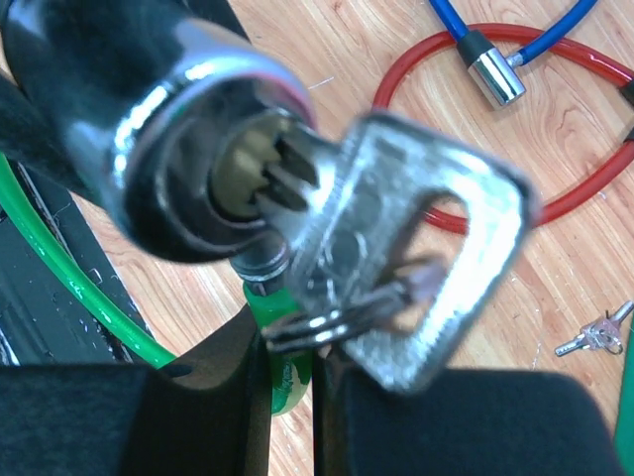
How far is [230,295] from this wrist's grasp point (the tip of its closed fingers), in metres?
0.183

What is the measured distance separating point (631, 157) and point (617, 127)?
0.032 metres

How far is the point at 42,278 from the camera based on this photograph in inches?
12.52

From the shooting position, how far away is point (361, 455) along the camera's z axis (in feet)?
0.099

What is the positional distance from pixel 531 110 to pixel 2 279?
0.428 metres

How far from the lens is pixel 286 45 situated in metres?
0.337

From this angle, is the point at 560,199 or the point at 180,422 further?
the point at 560,199

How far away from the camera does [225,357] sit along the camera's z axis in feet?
0.266

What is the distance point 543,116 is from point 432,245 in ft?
0.451

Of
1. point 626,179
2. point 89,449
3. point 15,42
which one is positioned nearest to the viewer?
point 89,449

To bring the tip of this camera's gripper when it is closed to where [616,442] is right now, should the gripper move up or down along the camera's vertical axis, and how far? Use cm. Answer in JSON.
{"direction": "down", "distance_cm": 13.3}

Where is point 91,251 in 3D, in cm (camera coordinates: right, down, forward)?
(-17.4, 1.0, 32.7)

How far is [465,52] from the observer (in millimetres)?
317

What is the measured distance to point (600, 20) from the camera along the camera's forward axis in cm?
34.4

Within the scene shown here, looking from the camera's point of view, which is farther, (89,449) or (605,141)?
(605,141)

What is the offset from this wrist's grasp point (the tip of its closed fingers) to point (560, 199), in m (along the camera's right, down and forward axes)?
(0.192, -0.048, 0.174)

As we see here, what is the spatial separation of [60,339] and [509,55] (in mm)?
396

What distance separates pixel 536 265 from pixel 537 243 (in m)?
0.017

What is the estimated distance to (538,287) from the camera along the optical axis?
32.7 cm

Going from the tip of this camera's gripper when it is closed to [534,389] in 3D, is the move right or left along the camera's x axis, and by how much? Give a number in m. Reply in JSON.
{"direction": "right", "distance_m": 0.024}

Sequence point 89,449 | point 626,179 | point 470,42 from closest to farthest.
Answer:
1. point 89,449
2. point 470,42
3. point 626,179

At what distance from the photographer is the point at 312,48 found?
33.7cm

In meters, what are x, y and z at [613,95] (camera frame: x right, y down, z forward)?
(0.238, -0.114, 0.340)

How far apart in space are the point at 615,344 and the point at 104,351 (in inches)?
15.09

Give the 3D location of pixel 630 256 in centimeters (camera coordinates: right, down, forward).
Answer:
(24.4, 1.4, 33.0)

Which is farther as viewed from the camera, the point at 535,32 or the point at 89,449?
the point at 535,32

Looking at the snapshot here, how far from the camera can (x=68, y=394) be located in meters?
0.032
